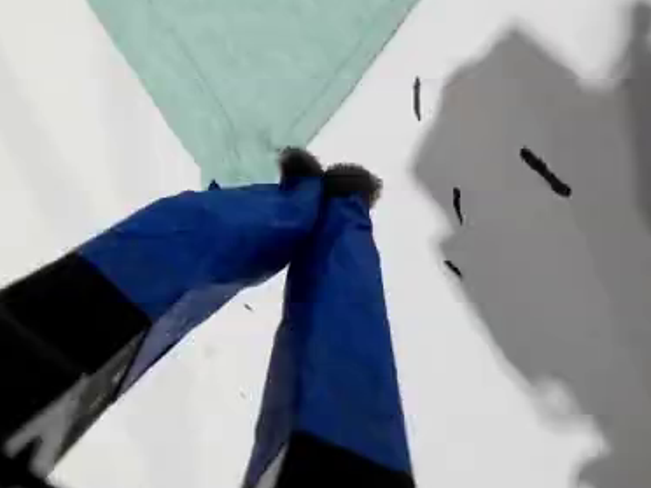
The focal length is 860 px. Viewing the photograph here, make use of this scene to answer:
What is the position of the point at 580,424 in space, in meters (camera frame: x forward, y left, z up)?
(0.223, -0.065, -0.046)

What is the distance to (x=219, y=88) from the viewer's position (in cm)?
28.3

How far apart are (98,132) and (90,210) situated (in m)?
0.033

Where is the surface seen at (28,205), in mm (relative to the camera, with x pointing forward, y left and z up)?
(366, 127, 17)

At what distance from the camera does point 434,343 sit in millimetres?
247

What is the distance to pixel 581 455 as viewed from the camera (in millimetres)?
224

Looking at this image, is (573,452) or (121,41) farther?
(121,41)

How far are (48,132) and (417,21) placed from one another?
0.592 ft

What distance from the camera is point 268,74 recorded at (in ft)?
0.881

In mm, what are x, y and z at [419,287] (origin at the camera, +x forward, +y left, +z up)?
(247, -27, -13)

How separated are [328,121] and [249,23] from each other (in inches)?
1.68

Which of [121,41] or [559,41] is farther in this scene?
[121,41]

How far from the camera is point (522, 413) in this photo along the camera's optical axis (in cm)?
23.3

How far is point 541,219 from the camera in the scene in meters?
0.220

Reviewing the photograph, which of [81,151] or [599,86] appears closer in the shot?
[599,86]

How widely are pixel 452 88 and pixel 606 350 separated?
0.256ft

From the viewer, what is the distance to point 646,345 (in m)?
0.209

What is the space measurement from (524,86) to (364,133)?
5.1cm

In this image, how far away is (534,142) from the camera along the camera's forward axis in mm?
218

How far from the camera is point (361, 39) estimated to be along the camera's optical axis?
0.804 feet

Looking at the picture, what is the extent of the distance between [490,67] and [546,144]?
2.5 centimetres
